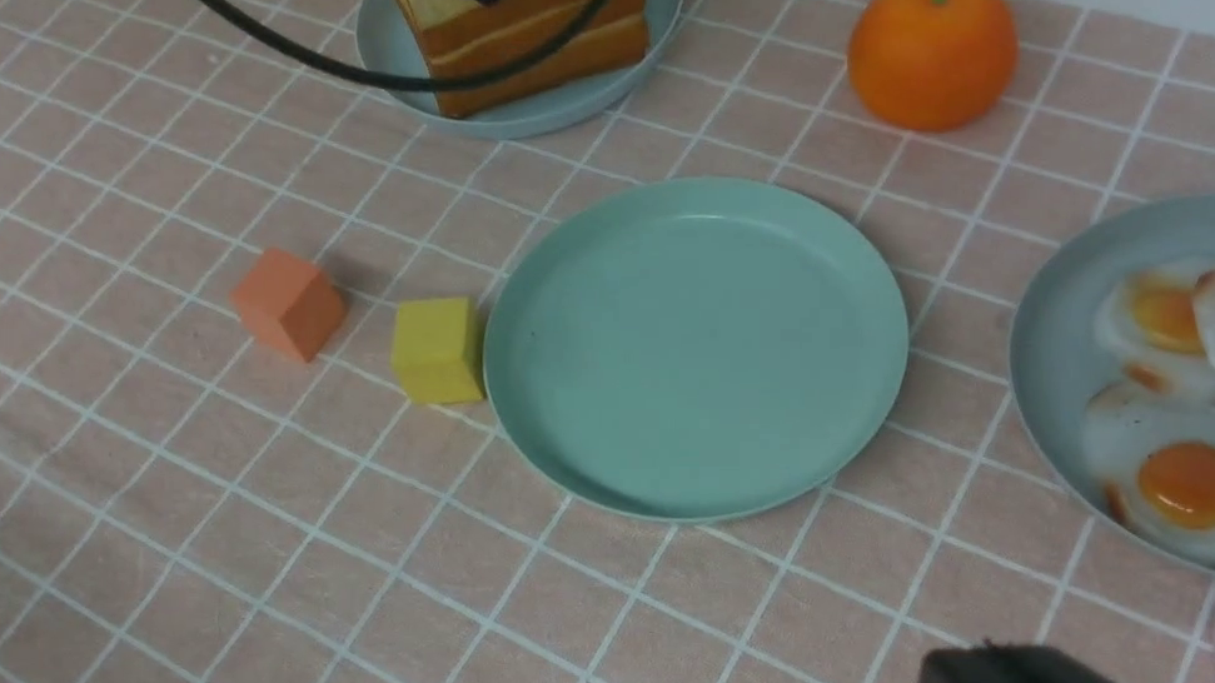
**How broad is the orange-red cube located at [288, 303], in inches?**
around 1.8 in

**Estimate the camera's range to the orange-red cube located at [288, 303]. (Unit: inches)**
around 21.0 in

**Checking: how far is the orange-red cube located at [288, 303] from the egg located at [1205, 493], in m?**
around 0.396 m

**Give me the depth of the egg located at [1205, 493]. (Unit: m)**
around 0.439 m

